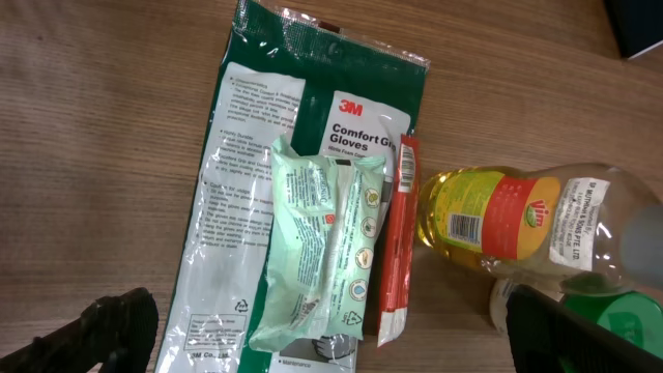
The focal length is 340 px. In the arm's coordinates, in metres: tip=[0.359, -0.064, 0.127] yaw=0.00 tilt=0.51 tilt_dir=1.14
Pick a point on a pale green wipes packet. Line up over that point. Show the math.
Pale green wipes packet: pixel (315, 249)
Where the gripper would land: (290, 246)
Offset right in the image ≈ 0.013 m
Offset up in the image ≈ 0.000 m
Image right, in the arm's axes = (cos(yaw), sin(yaw)) = (cos(0.00), sin(0.00)) = (1.000, 0.000)
Image up, in the arm's axes = (-sin(yaw), cos(yaw)) = (0.000, 1.000)
Move = offset right × image right + offset up × image up = 0.013 × (1.000, 0.000) + 0.000 × (0.000, 1.000) = (0.013, 0.000) m
Goal = tip + move = (0.359, -0.064) + (0.013, 0.000) = (0.372, -0.064) m
Length of the move = √(0.013² + 0.000²) = 0.013 m
Lined up to begin with (within 0.02 m)? 0.013 < 0.02, so yes
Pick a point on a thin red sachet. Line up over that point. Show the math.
Thin red sachet: pixel (395, 249)
Where the gripper would land: (290, 246)
Offset right in the image ≈ 0.074 m
Offset up in the image ≈ -0.006 m
Image right, in the arm's axes = (cos(yaw), sin(yaw)) = (cos(0.00), sin(0.00)) = (1.000, 0.000)
Image up, in the arm's axes = (-sin(yaw), cos(yaw)) = (0.000, 1.000)
Move = offset right × image right + offset up × image up = 0.074 × (1.000, 0.000) + (-0.006) × (0.000, 1.000) = (0.074, -0.006) m
Goal = tip + move = (0.359, -0.064) + (0.074, -0.006) = (0.433, -0.070) m
Length of the move = √(0.074² + (-0.006)²) = 0.074 m
Lined up to begin with (within 0.02 m)? 0.074 ≥ 0.02, so no
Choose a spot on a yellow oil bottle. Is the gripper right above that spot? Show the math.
Yellow oil bottle: pixel (509, 224)
Where the gripper would land: (290, 246)
Offset right in the image ≈ 0.100 m
Offset up in the image ≈ 0.018 m
Image right, in the arm's axes = (cos(yaw), sin(yaw)) = (cos(0.00), sin(0.00)) = (1.000, 0.000)
Image up, in the arm's axes = (-sin(yaw), cos(yaw)) = (0.000, 1.000)
Move = offset right × image right + offset up × image up = 0.100 × (1.000, 0.000) + 0.018 × (0.000, 1.000) = (0.100, 0.018) m
Goal = tip + move = (0.359, -0.064) + (0.100, 0.018) = (0.459, -0.046) m
Length of the move = √(0.100² + 0.018²) = 0.102 m
Lined up (within 0.02 m)? 0.102 ≥ 0.02, so no
